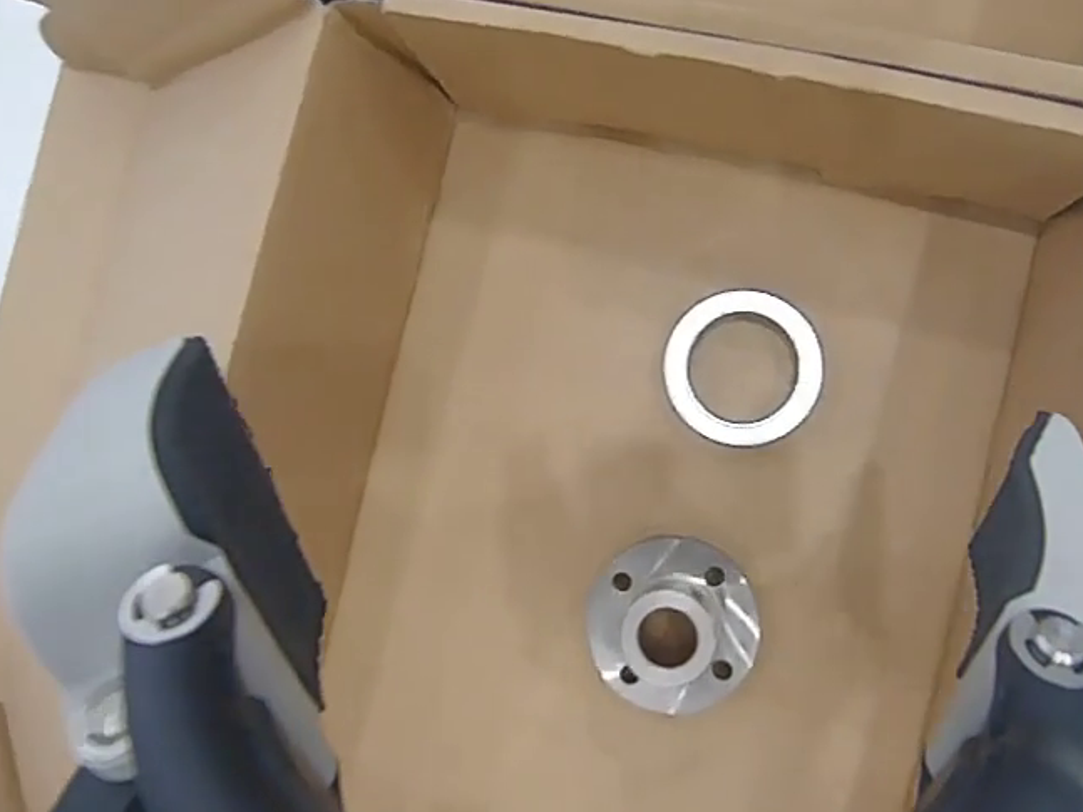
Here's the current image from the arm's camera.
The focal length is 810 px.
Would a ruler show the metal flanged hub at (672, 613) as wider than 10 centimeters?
no
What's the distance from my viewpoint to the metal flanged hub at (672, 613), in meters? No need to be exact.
That's 0.26 meters.
